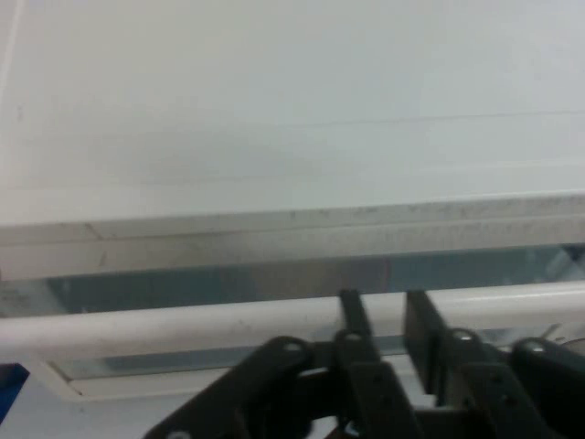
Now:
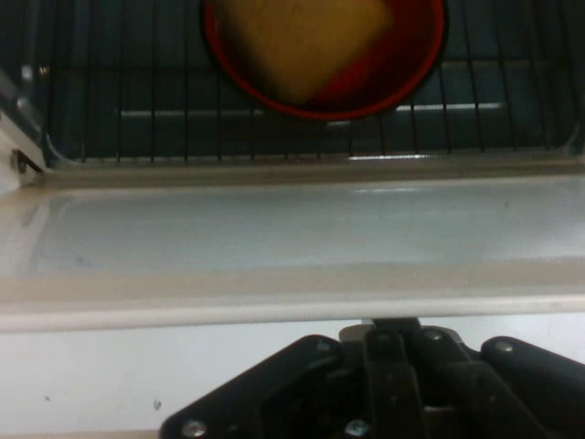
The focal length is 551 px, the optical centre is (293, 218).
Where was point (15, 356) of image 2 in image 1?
out of view
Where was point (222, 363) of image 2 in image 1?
out of view
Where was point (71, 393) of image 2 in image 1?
out of view
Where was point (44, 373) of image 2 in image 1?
out of view
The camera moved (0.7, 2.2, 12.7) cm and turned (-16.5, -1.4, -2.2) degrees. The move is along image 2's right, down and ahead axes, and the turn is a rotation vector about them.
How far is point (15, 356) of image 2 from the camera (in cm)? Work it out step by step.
Same point in image 1: out of view, so can't triangulate
Depth ≈ 38.9 cm
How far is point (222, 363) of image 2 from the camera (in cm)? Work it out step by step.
Same point in image 1: out of view, so can't triangulate
Depth ≈ 39.1 cm
